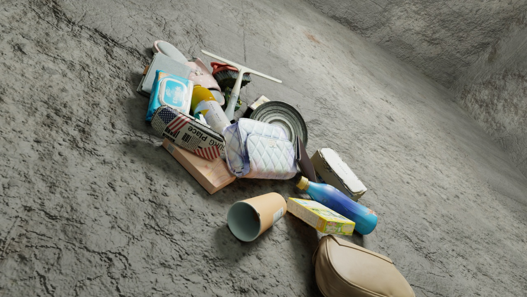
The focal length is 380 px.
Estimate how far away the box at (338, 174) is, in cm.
105.1
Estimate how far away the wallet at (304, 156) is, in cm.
97.2
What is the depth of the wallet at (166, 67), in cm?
94.1
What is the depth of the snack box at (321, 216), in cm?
83.5
